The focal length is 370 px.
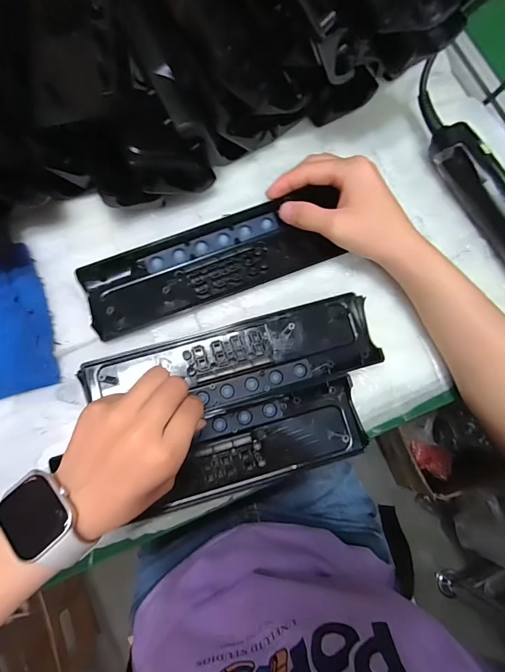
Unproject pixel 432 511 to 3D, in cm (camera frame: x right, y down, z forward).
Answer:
(51.6, 50.7, 104.9)

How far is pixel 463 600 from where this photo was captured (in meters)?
0.923

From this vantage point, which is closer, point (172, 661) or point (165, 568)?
point (172, 661)

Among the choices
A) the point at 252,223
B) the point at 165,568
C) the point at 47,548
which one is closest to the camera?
the point at 47,548

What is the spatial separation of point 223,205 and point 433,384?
0.841 ft

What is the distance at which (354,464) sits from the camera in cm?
108.4

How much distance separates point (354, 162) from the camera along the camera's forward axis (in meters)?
0.303

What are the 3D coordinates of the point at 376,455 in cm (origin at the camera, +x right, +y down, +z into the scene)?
(36.5, 35.5, 108.1)

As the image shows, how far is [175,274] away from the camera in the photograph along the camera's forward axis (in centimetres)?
33.7

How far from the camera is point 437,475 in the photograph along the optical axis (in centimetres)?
89.9

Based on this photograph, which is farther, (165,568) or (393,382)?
(165,568)

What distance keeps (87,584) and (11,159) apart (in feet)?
3.543

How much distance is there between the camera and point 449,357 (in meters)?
0.323

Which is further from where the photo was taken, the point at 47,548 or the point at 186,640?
the point at 186,640

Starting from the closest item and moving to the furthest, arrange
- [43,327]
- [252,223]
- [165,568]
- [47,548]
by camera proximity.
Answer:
[47,548] → [43,327] → [252,223] → [165,568]

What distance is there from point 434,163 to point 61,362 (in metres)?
0.393

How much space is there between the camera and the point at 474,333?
0.306 m

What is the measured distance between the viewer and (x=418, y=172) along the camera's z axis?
376 millimetres

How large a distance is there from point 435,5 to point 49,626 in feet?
3.586

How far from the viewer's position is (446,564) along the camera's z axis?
1.047 m

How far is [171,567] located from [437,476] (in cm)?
73.2

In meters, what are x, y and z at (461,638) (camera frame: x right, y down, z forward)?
(0.542, 0.787, 0.928)

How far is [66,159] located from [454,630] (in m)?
1.315
